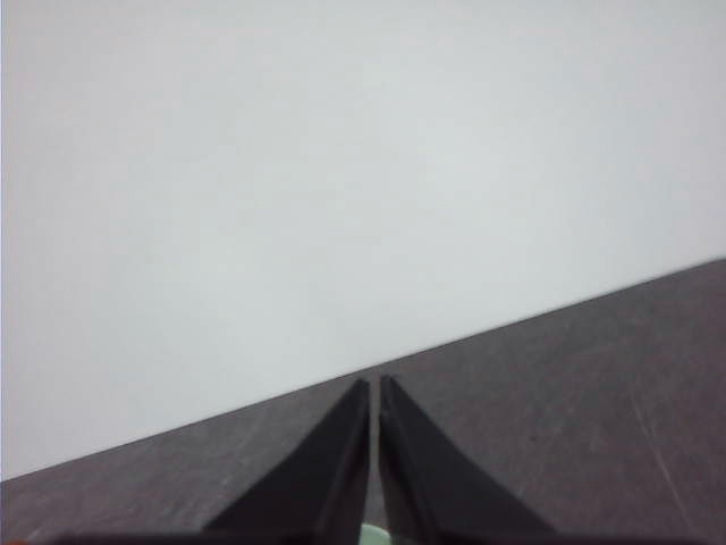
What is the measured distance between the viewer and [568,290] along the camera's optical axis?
29.48 inches

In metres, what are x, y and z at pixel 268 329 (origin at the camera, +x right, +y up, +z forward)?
(-0.157, -0.088, 0.770)

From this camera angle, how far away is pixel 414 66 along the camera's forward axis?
2.214 feet

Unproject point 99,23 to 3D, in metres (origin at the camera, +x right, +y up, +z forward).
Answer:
(-0.355, 0.321, 0.667)

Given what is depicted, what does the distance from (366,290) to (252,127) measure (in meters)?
0.28

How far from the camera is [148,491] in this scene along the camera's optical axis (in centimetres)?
63.4

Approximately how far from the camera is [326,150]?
70.3 cm

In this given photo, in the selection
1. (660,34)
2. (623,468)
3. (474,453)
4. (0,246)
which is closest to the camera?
(623,468)

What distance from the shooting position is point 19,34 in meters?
0.67

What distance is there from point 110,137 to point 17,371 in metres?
0.40

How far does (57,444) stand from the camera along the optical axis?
82.1 centimetres

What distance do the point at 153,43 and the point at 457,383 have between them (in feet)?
1.92

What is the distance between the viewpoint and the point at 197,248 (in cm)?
74.0

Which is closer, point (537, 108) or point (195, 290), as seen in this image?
point (537, 108)

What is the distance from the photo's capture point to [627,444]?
426mm

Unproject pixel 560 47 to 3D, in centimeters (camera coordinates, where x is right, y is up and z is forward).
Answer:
(24.3, 28.9, 66.6)

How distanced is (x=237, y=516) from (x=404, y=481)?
0.087 ft

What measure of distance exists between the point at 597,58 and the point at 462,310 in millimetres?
380

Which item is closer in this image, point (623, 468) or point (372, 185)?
point (623, 468)

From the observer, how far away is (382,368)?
761 mm

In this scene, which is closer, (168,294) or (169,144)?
(169,144)

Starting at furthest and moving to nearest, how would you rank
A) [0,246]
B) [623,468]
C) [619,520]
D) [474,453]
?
[0,246]
[474,453]
[623,468]
[619,520]

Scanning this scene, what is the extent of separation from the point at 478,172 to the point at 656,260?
0.29 meters
